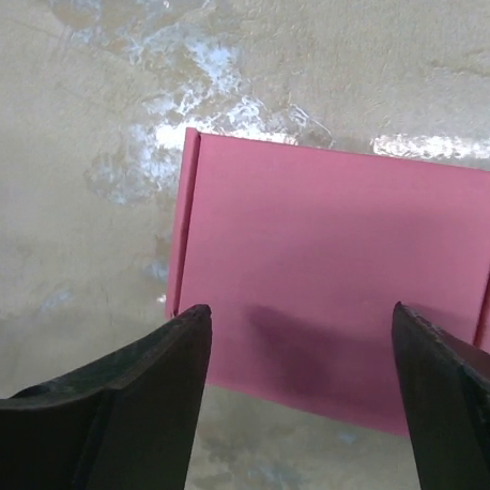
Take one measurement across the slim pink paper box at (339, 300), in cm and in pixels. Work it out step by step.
True span ~ 10.0 cm
Opposite edges: (322, 414), (361, 155)
Apparent span = sqrt((361 - 322)**2 + (414 - 155)**2) = 262 px
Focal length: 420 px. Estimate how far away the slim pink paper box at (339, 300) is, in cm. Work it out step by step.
Distance from the camera = focal length * true span / apparent span = 420 * 10.0 / 262 = 16.0 cm
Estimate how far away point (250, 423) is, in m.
0.206
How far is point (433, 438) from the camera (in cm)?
10.0
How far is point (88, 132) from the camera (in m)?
0.207
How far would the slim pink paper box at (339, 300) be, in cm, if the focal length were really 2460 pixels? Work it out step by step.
Distance from the camera = focal length * true span / apparent span = 2460 * 10.0 / 262 = 93.9 cm
